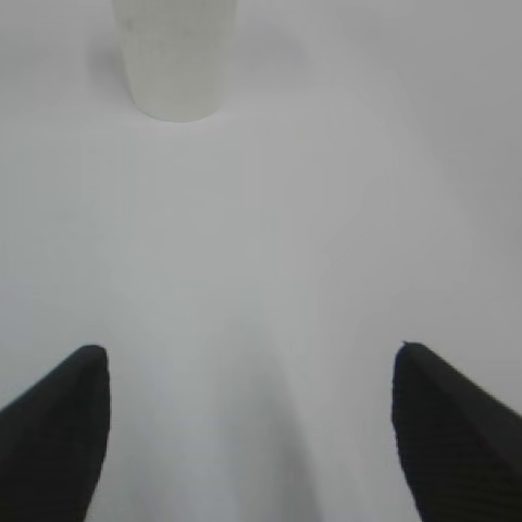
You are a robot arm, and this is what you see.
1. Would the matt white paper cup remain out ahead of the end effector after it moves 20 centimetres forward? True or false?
false
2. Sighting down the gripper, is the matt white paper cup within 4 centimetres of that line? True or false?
false
